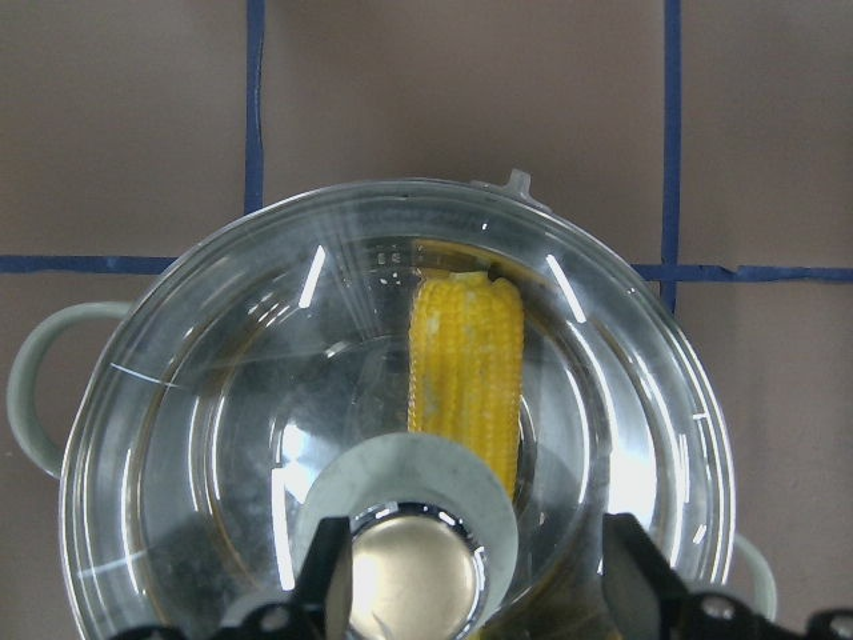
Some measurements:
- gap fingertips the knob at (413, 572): 2 centimetres
